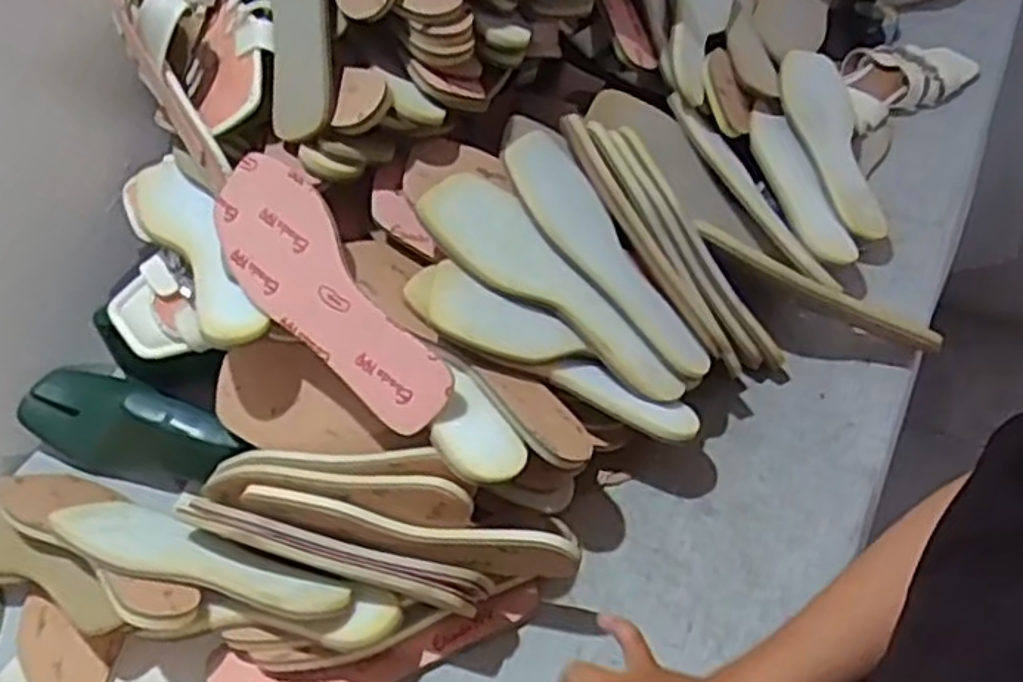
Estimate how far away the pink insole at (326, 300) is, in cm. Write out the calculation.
Endpoints: (232, 172), (423, 431)
Physical span ~ 22.8 cm
Apparent span = sqrt((423 - 232)**2 + (431 - 172)**2) = 322 px
Focal length ~ 840 px
Depth = focal length * physical span / apparent span = 840 * 22.8 / 322 = 59.5 cm
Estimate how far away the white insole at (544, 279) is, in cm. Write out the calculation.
Endpoints: (432, 185), (682, 395)
Physical span ~ 25.0 cm
Apparent span = sqrt((682 - 432)**2 + (395 - 185)**2) = 326 px
Depth = focal length * physical span / apparent span = 840 * 25.0 / 326 = 64.4 cm
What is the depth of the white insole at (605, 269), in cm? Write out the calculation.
Endpoints: (522, 134), (689, 379)
Physical span ~ 23.5 cm
Apparent span = sqrt((689 - 522)**2 + (379 - 134)**2) = 297 px
Depth = focal length * physical span / apparent span = 840 * 23.5 / 297 = 66.5 cm
